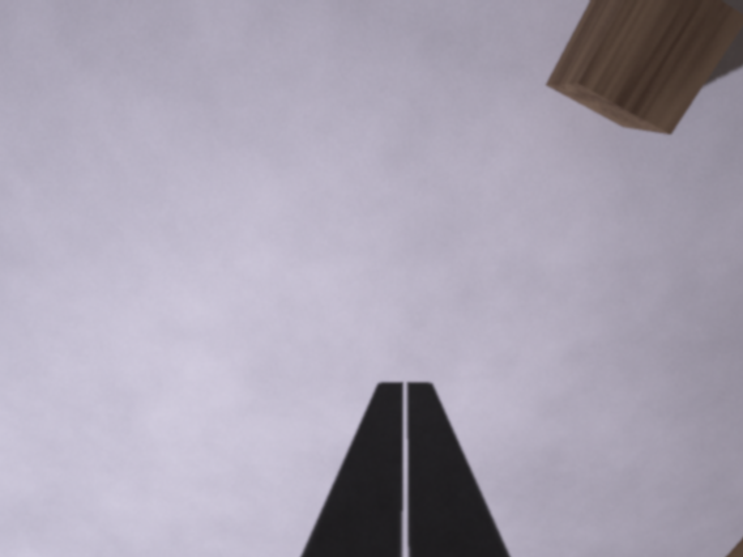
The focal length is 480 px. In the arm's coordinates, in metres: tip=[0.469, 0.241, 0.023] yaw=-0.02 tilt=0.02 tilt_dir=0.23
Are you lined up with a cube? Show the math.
Cube: pixel (644, 58)
Spot straight below the gripper: (399, 245)
Error right in the picture ≈ 0.073 m
Error up in the picture ≈ 0.067 m
Picture right, in the arm's axes = (cos(yaw), sin(yaw)) = (cos(-0.02), sin(-0.02)) = (1.000, -0.020)
Picture up, in the arm's axes = (-sin(yaw), cos(yaw)) = (0.020, 1.000)
Move = error right × picture right + error up × picture up = 0.073 × (1.000, -0.020) + 0.067 × (0.020, 1.000) = (0.074, 0.066) m
New position = tip + move = (0.469, 0.241) + (0.074, 0.066) = (0.543, 0.307) m
Length of the move = √(0.074² + 0.066²) = 0.099 m
Lined up (within 0.02 m)? 0.099 ≥ 0.02, so no
